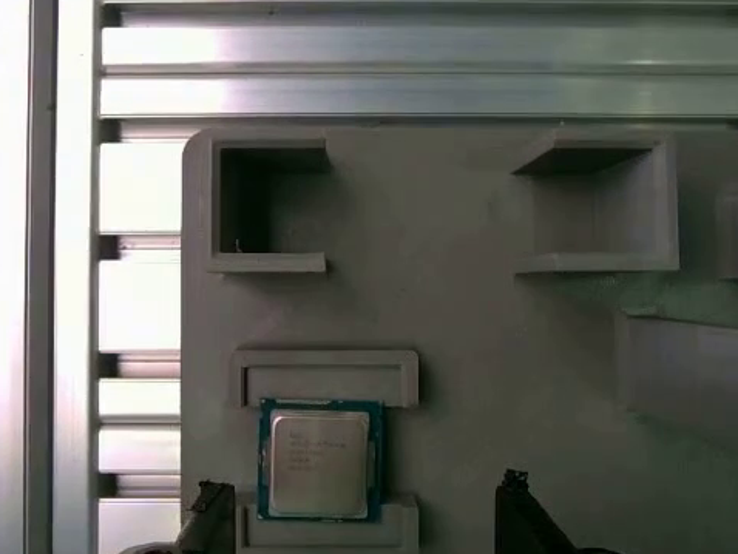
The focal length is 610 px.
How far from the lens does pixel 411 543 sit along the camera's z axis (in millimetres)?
189

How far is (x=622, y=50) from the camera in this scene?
21.3 cm

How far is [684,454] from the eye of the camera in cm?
20.5

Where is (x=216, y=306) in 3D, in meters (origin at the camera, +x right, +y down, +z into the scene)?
(-0.049, 0.009, 0.195)

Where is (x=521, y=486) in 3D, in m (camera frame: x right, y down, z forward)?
(0.035, 0.048, 0.144)

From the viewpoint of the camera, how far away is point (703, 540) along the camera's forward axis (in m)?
0.206

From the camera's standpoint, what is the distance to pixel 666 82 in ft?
0.700

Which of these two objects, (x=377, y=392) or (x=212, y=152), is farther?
(x=377, y=392)

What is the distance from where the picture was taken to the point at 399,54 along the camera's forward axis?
0.208 meters

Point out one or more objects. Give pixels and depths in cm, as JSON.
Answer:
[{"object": "cpu", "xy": [318, 459], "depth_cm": 18.2}]

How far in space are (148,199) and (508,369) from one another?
0.131 metres

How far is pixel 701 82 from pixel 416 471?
163 mm

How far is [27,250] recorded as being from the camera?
198 mm

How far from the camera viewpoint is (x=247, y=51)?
205 millimetres

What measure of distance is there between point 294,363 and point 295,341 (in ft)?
0.034

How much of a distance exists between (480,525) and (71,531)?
0.447ft

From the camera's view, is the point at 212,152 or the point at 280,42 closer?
the point at 212,152
